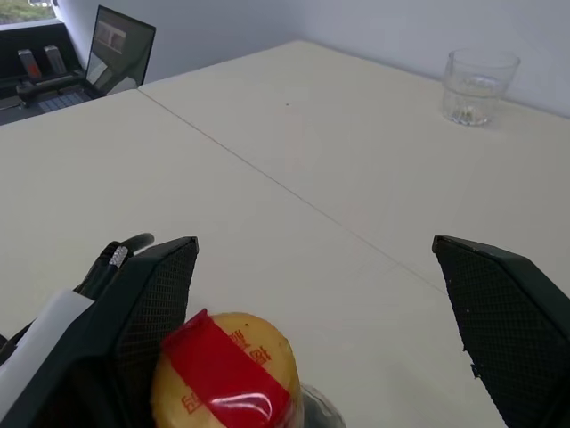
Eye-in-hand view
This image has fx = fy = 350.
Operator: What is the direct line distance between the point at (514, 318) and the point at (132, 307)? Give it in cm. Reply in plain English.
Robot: Taking depth into account, the point at (514, 318) and the point at (132, 307) are 7.3 cm apart.
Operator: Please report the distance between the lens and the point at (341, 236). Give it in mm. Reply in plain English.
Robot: The point at (341, 236) sits 326 mm from the camera.
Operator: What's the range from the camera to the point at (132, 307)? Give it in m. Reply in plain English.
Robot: In this image, the depth of the point at (132, 307) is roughly 0.063 m.
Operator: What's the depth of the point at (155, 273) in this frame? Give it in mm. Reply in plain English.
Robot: The depth of the point at (155, 273) is 73 mm.
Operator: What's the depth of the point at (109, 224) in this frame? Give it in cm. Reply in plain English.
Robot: The camera sees the point at (109, 224) at a depth of 34.1 cm.
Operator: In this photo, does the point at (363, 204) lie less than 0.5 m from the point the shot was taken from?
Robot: Yes.
